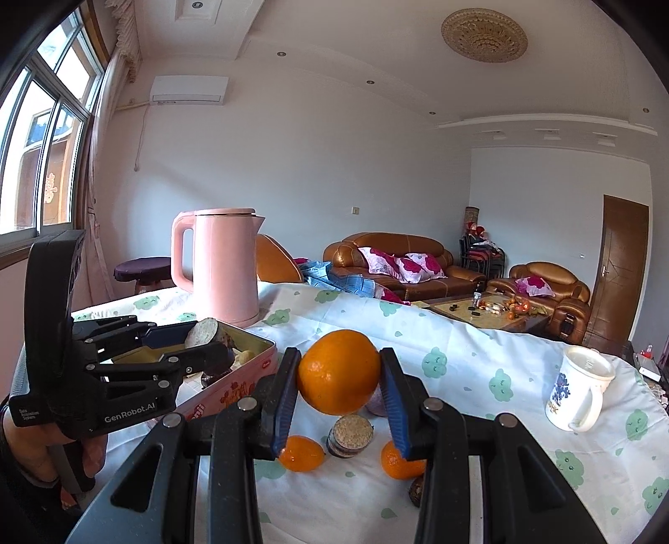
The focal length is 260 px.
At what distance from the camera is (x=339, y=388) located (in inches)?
3.71

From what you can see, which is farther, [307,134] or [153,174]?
[307,134]

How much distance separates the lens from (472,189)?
13.527 ft

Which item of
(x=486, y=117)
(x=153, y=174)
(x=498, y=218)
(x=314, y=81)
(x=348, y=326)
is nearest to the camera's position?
(x=348, y=326)

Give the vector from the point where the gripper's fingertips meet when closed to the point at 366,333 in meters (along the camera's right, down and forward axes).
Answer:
(0.051, 0.047, 0.334)

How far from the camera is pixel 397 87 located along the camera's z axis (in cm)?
254.1

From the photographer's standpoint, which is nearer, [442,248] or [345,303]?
[345,303]

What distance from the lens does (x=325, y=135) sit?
2625mm

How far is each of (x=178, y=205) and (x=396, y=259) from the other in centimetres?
238.1

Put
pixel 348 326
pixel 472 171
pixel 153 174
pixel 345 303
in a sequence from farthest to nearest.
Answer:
pixel 472 171
pixel 153 174
pixel 345 303
pixel 348 326

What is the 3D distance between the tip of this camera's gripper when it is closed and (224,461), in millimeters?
85

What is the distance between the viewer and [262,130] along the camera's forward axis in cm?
226.0

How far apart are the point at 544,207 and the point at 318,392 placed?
15.009 ft

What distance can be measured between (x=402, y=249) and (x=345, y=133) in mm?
1635

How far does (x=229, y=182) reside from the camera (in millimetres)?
2260

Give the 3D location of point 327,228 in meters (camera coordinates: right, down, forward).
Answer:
(-0.119, -0.698, 2.941)

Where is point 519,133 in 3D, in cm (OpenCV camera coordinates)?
(283.6, -241.2, 268.7)

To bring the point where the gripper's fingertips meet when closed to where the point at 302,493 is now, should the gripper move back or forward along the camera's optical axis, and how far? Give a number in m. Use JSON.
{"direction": "forward", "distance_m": 0.037}

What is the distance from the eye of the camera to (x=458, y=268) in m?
3.418

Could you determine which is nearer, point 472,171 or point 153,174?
point 153,174

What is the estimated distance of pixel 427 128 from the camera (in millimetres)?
3336

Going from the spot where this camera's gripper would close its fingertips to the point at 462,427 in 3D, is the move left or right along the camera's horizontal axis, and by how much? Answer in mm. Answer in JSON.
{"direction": "right", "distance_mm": 36}

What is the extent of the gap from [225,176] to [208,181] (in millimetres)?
183

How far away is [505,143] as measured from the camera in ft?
10.668

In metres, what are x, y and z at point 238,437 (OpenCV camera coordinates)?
(-0.028, 0.043, 0.060)

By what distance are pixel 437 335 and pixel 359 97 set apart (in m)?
3.408

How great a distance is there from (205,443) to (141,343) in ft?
0.530
